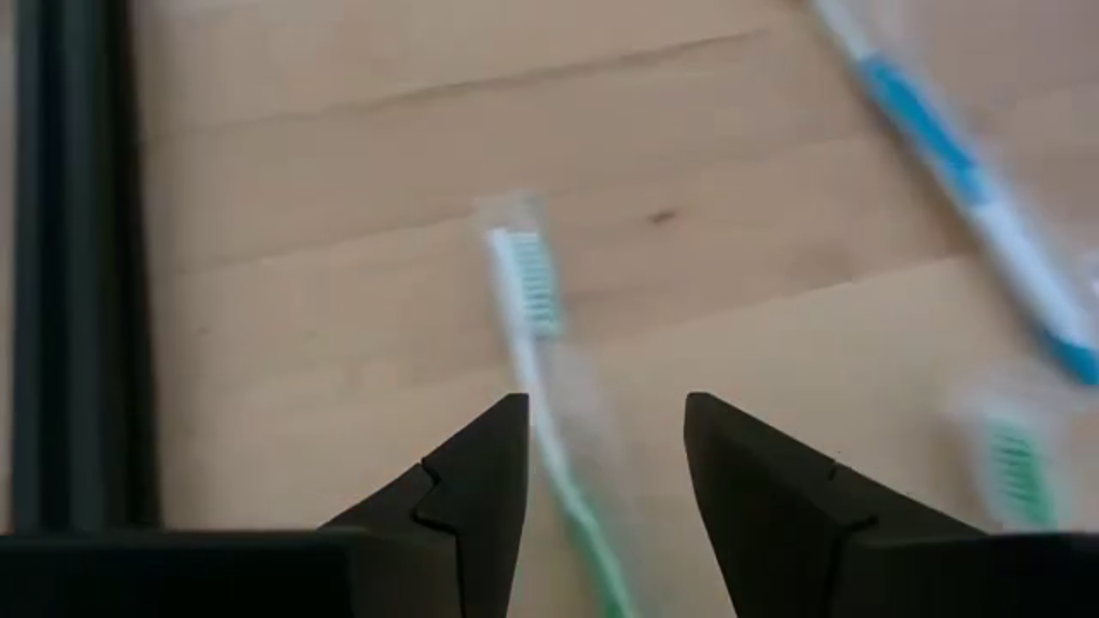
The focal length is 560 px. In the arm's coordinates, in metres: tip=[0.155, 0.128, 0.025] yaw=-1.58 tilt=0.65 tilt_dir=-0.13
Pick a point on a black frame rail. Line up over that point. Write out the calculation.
Black frame rail: at (78, 258)
Spot straight below the gripper: (583, 426)
Offset right in the picture ~ -0.124 m
Offset up in the picture ~ 0.039 m
Picture right, in the arm's axes = (cos(yaw), sin(yaw)) = (cos(-1.58), sin(-1.58)) = (-0.009, -1.000)
Picture up, in the arm's axes = (-sin(yaw), cos(yaw)) = (1.000, -0.009)
Move = offset right * picture right + offset up * picture up = -0.124 * (-0.009, -1.000) + 0.039 * (1.000, -0.009) = (0.040, 0.124) m
Target = tip + move = (0.155, 0.128) + (0.040, 0.124) = (0.195, 0.252) m
Length of the move = sqrt(0.040**2 + 0.124**2) = 0.130 m
Lined up to begin with (within 0.02 m)? 0.130 >= 0.02, so no
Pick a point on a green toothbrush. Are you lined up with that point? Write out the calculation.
Green toothbrush: at (534, 327)
Spot straight below the gripper: (583, 426)
Offset right in the picture ~ -0.012 m
Offset up in the picture ~ 0.025 m
Picture right, in the arm's axes = (cos(yaw), sin(yaw)) = (cos(-1.58), sin(-1.58)) = (-0.009, -1.000)
Picture up, in the arm's axes = (-sin(yaw), cos(yaw)) = (1.000, -0.009)
Move = offset right * picture right + offset up * picture up = -0.012 * (-0.009, -1.000) + 0.025 * (1.000, -0.009) = (0.025, 0.012) m
Target = tip + move = (0.155, 0.128) + (0.025, 0.012) = (0.180, 0.140) m
Length of the move = sqrt(0.025**2 + 0.012**2) = 0.028 m
Lined up (within 0.02 m)? 0.028 >= 0.02, so no
